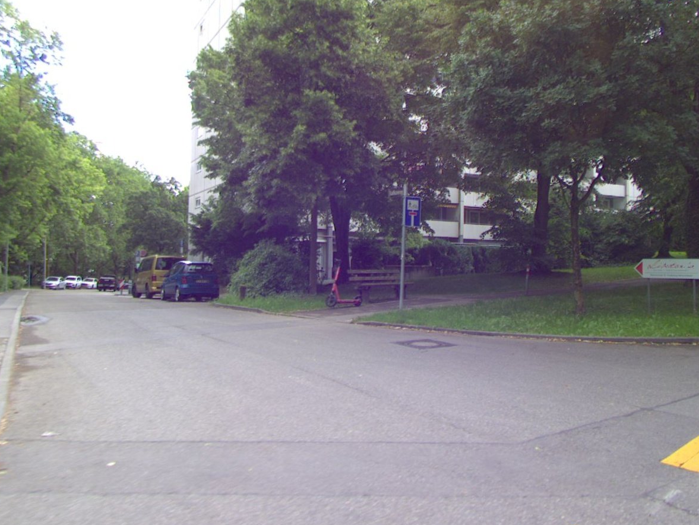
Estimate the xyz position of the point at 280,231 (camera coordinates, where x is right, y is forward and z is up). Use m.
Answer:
(-3.54, 29.45, 1.50)

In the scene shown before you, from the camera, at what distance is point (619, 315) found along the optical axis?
40.3 ft

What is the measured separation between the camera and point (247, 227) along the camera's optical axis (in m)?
28.6

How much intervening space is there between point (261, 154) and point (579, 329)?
32.7 ft

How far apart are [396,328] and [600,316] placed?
187 inches

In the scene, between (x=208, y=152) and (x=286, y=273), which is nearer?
(x=286, y=273)

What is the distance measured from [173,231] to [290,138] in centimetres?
5333

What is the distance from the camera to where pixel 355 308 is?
15083 millimetres

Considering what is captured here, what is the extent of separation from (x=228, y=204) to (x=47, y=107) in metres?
24.3

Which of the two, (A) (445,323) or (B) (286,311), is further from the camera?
(B) (286,311)

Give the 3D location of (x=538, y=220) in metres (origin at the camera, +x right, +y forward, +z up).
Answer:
(8.24, 26.43, 1.80)

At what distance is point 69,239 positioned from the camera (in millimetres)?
70335

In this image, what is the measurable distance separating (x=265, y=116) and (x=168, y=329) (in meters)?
8.00

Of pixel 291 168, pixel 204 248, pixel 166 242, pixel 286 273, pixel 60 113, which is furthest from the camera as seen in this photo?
pixel 166 242

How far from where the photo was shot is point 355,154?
17.6m

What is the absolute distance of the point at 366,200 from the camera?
2693 cm

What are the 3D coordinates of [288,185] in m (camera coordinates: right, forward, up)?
(-1.69, 15.96, 2.03)

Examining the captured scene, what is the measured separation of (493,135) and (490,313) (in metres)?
3.79

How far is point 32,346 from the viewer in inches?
352

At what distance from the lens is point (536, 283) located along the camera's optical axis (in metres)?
23.1

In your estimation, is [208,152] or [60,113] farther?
[60,113]

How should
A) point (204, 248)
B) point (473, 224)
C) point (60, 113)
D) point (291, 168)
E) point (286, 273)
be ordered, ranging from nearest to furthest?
point (291, 168)
point (286, 273)
point (204, 248)
point (60, 113)
point (473, 224)

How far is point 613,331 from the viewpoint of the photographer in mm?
10452
